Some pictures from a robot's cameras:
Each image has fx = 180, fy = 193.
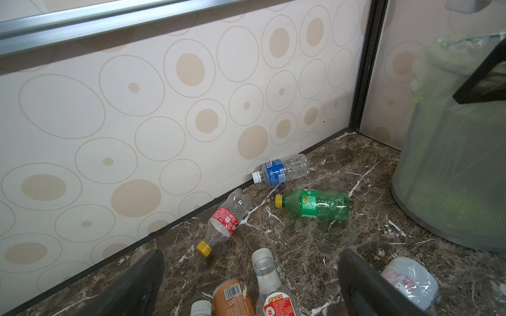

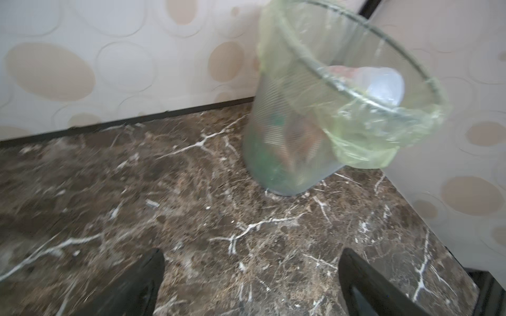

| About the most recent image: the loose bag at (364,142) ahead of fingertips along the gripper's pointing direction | 14 cm. |
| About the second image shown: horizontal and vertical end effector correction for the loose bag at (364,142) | Right 15 cm, up 0 cm. |
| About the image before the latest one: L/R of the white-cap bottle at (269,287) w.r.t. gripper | Right. |
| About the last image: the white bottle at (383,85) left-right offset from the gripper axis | Right 14 cm. |
